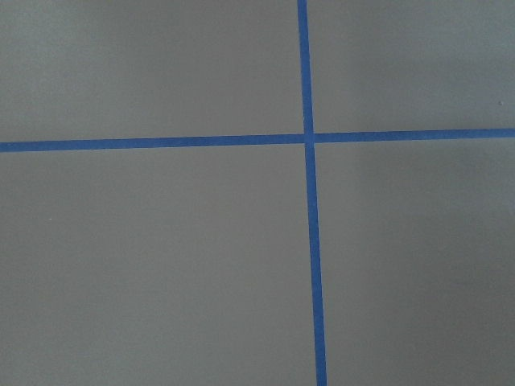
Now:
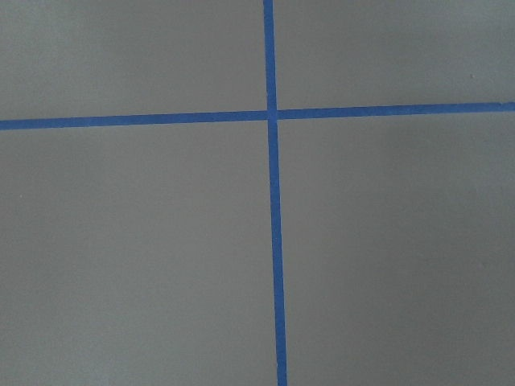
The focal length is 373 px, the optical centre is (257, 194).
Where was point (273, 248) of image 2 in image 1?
[311, 272]
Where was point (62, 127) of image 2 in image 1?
[96, 149]
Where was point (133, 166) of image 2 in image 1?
[168, 189]
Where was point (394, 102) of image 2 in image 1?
[428, 127]
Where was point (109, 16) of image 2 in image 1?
[146, 40]
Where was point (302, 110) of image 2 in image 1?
[338, 134]
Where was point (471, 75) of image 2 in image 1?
[500, 102]
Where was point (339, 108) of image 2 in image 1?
[374, 133]
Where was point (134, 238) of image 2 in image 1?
[169, 262]
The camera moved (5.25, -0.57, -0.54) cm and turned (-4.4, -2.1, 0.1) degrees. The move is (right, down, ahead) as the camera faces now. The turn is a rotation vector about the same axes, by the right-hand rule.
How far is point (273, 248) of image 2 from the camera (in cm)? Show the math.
In image 1: (311, 272)
Lens distortion: small
Without the rotation = (311, 272) rotated by (4.4, 2.1, -0.1) degrees = (324, 243)
Parallax in x = 324 - 273 = 51 px
Pixels from centre = 324 - 257 = 67 px
Depth = (focal length · move right - pixels from centre · move ahead) / parallax = (373 · 5.25 - 67 · (-0.54)) / 51 = (1958.25 - (-36.18)) / 51 = 1994.43 / 51 = 39.1 cm
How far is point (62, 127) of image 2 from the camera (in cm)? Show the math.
In image 1: (96, 149)
Lens distortion: small
Without the rotation = (96, 149) rotated by (4.4, 2.1, -0.1) degrees = (110, 121)
Parallax in x = 110 - 62 = 48 px
Pixels from centre = 110 - 257 = -147 px
Depth = (focal length · move right - pixels from centre · move ahead) / parallax = (373 · 5.25 - (-147) · (-0.54)) / 48 = (1958.25 - 79.38) / 48 = 1878.87 / 48 = 39.1 cm
